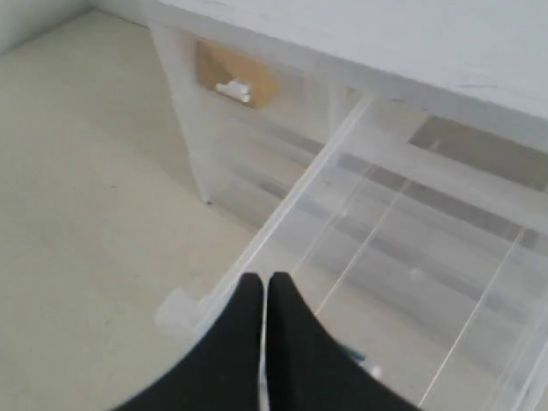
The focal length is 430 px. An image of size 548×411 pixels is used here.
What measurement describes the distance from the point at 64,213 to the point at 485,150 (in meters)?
0.469

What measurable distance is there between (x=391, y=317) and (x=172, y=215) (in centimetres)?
26.5

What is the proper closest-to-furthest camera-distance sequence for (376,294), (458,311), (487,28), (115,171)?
(487,28), (458,311), (376,294), (115,171)

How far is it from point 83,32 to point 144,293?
2.231 feet

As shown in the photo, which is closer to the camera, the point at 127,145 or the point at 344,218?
the point at 344,218

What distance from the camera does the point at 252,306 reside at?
0.314 feet

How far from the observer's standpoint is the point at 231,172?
1.419 ft

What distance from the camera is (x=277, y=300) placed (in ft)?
0.326

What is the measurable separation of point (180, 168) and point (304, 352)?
0.501 metres

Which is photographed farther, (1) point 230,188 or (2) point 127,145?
(2) point 127,145

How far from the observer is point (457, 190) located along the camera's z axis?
271 millimetres

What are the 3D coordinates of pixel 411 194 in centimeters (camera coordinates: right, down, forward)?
(9.3, -0.8, 29.3)

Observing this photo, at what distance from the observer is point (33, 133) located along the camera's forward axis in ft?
2.138

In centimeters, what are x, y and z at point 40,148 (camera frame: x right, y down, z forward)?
(-33.4, -8.2, 62.3)

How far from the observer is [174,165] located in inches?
22.18

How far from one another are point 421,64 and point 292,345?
0.192 metres

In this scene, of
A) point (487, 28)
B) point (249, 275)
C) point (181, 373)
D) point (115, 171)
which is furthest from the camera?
point (115, 171)

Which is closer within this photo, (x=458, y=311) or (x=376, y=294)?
(x=458, y=311)

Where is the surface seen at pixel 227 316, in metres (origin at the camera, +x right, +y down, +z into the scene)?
(-0.010, 0.023, 0.091)

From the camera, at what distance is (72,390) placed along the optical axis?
1.249ft

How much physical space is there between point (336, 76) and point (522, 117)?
0.327 feet

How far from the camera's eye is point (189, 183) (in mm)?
537

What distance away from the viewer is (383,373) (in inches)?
14.08
